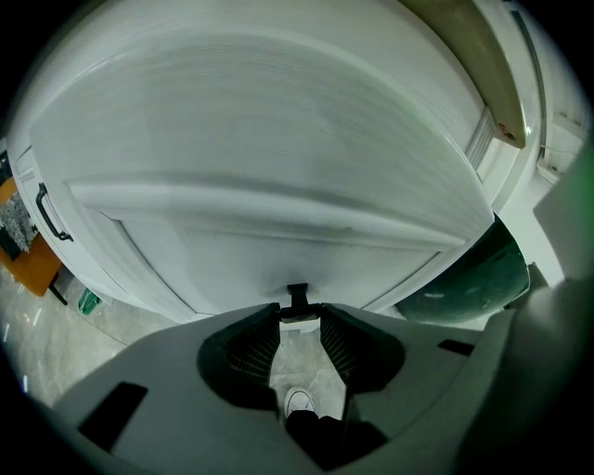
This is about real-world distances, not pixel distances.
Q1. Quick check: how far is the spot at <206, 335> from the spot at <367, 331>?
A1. 75mm

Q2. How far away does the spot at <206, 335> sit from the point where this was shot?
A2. 49mm

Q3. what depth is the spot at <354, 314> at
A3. 71mm

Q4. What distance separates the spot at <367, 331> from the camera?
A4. 55mm

